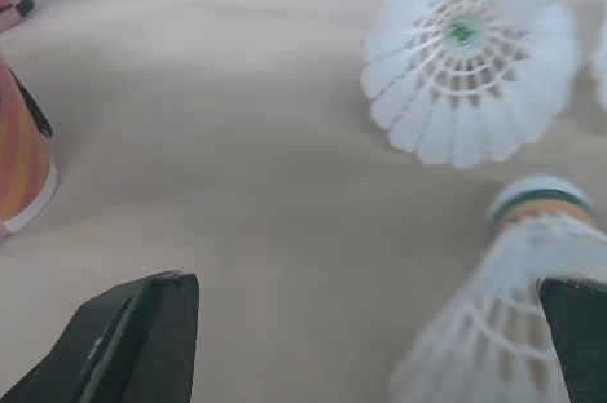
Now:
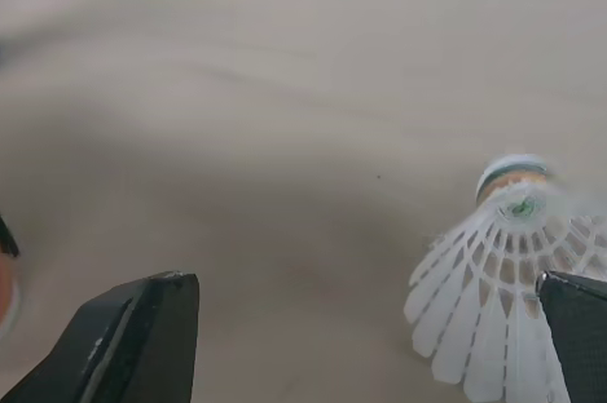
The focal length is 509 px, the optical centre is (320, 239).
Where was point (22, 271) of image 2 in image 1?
[58, 157]
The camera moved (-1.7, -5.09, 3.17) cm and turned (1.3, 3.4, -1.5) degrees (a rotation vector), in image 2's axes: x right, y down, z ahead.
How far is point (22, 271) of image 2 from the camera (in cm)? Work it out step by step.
Match in image 1: (58, 157)
Lens distortion: small
With the camera's turn undone = (58, 157) rotated by (-1.3, -3.4, 1.5) degrees = (22, 159)
Parallax in y = 159 - 271 = -112 px
Pixels from centre = 159 - 239 = -80 px
Depth = (focal length * move down - pixels from centre * move ahead) / parallax = (509 * (-5.09) - (-80) * 3.17) / (-112) = (-2590.81 - (-253.6)) / (-112) = -2337.21 / (-112) = 20.9 cm
